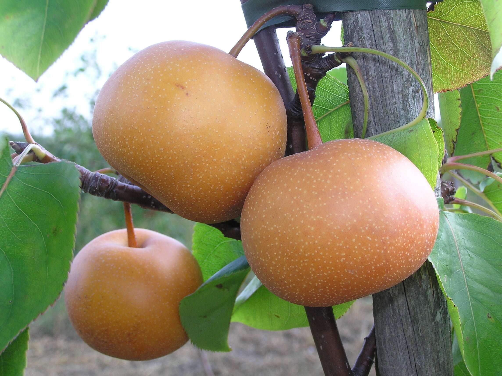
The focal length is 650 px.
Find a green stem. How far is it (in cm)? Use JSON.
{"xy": [392, 58], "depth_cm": 27.5}
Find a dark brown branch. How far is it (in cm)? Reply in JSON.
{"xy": [123, 191], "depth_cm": 35.1}
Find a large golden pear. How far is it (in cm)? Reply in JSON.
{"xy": [338, 223], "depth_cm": 24.4}
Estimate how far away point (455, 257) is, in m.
0.293
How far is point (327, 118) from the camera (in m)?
0.353
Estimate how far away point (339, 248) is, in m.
0.245
